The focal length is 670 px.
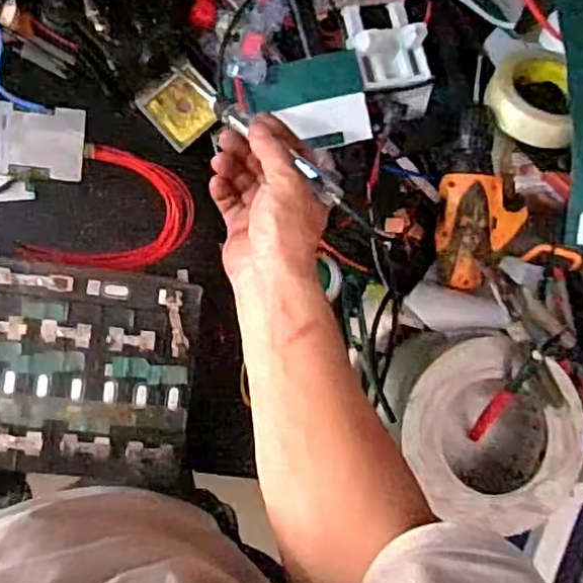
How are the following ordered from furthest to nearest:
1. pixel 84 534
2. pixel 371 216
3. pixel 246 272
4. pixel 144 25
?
1. pixel 371 216
2. pixel 144 25
3. pixel 246 272
4. pixel 84 534

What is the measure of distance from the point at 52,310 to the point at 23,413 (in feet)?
0.298

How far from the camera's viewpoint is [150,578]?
0.372 meters

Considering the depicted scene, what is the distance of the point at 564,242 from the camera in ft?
2.338

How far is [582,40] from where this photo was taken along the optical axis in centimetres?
67.9

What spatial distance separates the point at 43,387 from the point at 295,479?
0.781 ft

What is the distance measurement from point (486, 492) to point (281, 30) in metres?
0.510

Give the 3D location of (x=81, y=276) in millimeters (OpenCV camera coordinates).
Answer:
(-181, -13, 555)

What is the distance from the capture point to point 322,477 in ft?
1.458

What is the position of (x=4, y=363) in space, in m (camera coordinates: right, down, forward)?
(-0.243, 0.062, 0.540)

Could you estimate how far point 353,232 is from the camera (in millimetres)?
694

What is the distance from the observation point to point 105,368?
0.561m

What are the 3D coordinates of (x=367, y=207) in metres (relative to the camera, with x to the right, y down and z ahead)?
(0.077, -0.087, 0.702)

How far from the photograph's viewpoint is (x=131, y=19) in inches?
23.71

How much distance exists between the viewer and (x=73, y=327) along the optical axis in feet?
1.807

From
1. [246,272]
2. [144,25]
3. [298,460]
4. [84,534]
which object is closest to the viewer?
[84,534]

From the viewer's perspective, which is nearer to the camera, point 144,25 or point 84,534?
point 84,534

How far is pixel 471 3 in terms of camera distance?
0.700 m

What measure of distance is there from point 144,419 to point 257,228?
0.200 m

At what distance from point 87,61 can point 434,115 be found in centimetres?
36.3

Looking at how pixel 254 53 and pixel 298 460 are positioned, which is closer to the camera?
pixel 298 460

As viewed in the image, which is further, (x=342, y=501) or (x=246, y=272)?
(x=246, y=272)

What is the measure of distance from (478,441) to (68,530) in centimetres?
45.4
